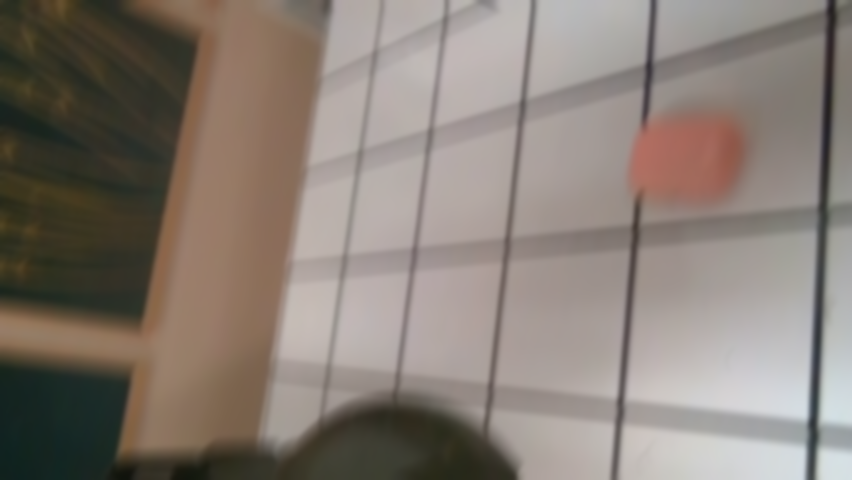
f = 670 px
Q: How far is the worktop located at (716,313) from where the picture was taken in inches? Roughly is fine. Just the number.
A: 13
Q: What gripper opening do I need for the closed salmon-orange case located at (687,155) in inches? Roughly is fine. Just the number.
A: 2
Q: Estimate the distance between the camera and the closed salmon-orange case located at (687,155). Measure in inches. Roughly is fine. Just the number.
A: 14
